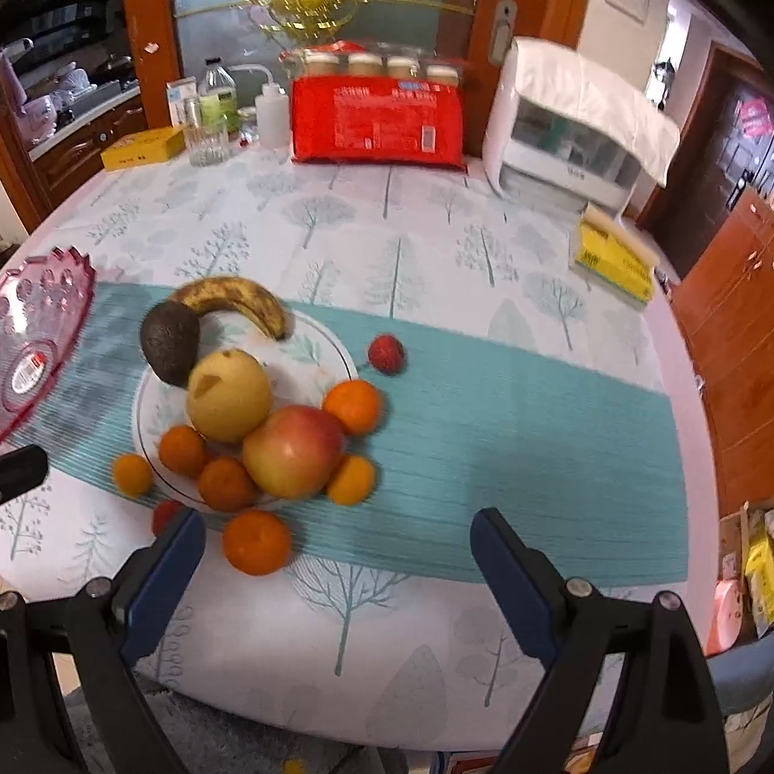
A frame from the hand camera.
(1) If this photo were printed and then turned round through a half circle, which side would the avocado seen at (x=170, y=342) be on, right or left? Return JSON.
Solution: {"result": "right"}
(2) Which direction of camera yaw, left or right, would bring the banana seen at (x=241, y=300) closer to the middle of the image? Return JSON.
Solution: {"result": "left"}
(3) Could the gripper sweep through the whole right half of the photo and hit the banana seen at (x=241, y=300)? Return JSON.
Solution: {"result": "no"}
(4) Assuming identical actual sizes, which would cover fewer pixels: the red package seen at (x=378, y=121) or the apple seen at (x=291, y=449)? Return JSON.
Solution: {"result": "the red package"}
(5) With one ping from a sonar on the camera, would it pick up the echo off the pear seen at (x=230, y=395) after the one off the yellow pack seen at (x=613, y=258)? Return JSON.
Solution: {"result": "no"}
